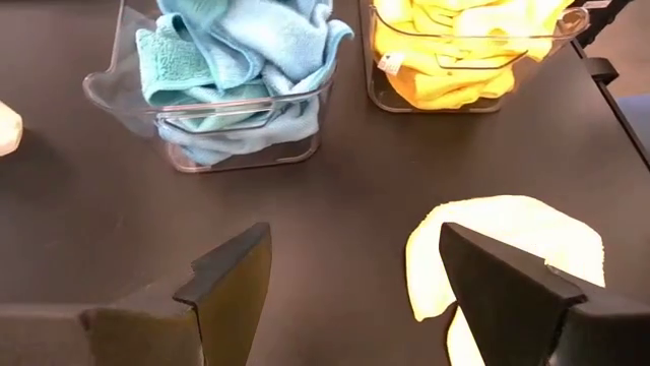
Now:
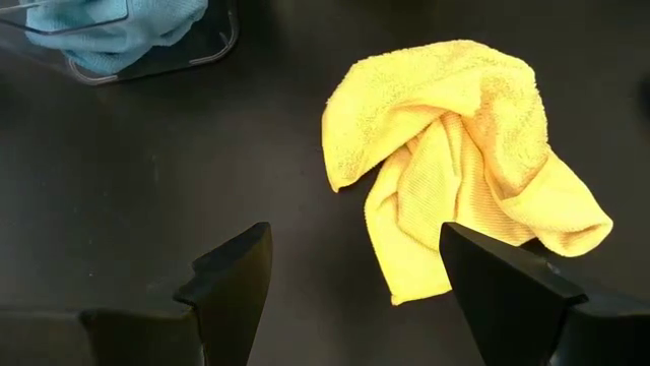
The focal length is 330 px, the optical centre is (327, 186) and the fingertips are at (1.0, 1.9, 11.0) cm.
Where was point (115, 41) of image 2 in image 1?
[234, 144]
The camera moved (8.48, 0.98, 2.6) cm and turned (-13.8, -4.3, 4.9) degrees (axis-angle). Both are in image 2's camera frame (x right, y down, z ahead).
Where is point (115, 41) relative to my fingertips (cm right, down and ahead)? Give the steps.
In image 1: (234, 144)
Lens distortion: small
Corrected for the turn = (234, 144) rotated by (13.8, 4.3, -4.9) degrees = (249, 68)
Parallax in x = 249 - 115 = 134 px
Pixels from centre = 249 - 327 = -78 px
Depth = (focal length * move right - pixels from centre * move ahead) / parallax = (330 * 8.48 - (-78) * 2.6) / 134 = (2798.4 - (-202.8)) / 134 = 3001.2 / 134 = 22.4 cm
Right of the camera ~ -14.6 cm
Down from the camera ~ -10.0 cm
From the fingertips = (right, down, depth) - fingertips = (-14.6, -10.0, 22.4) - (1.0, 1.9, 11.0) = (-15.6, -11.9, 11.4) cm
Would the fingertips close on that exact spot? no
